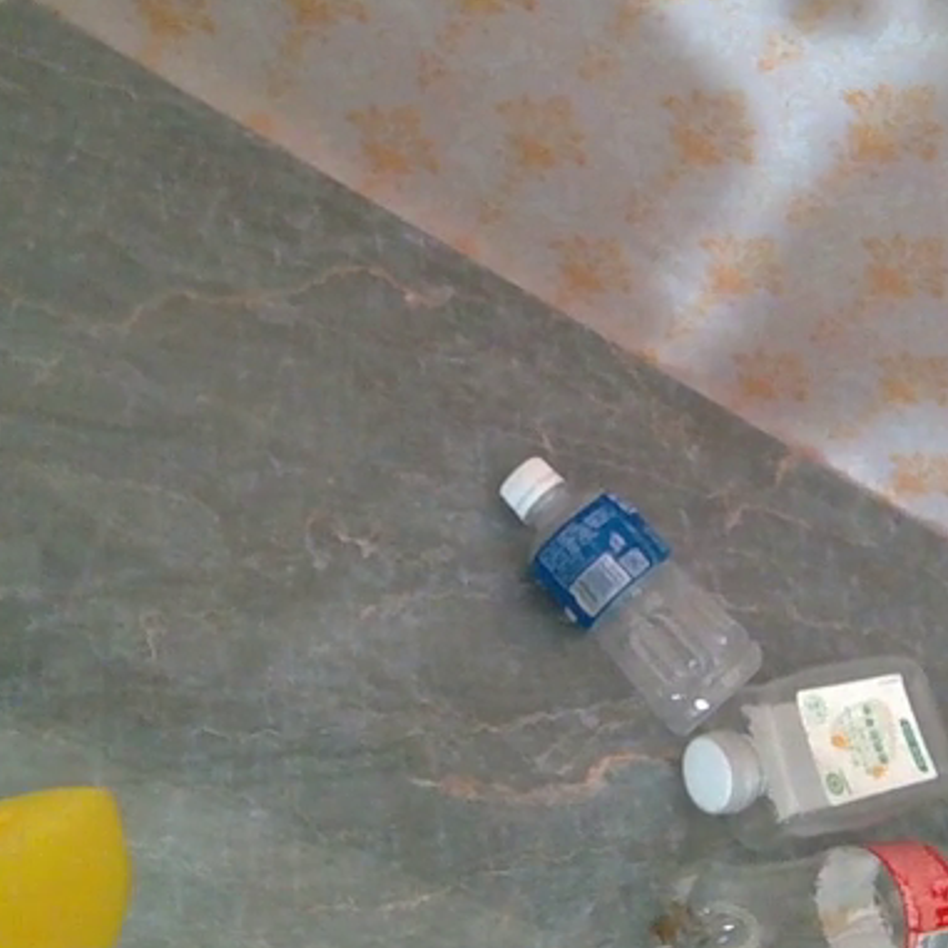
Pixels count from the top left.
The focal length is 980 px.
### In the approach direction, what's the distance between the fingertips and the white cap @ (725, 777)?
30.0 cm

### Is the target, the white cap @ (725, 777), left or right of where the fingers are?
Right

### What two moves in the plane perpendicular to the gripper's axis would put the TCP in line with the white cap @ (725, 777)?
Right by 6.3 cm and down by 28.8 cm

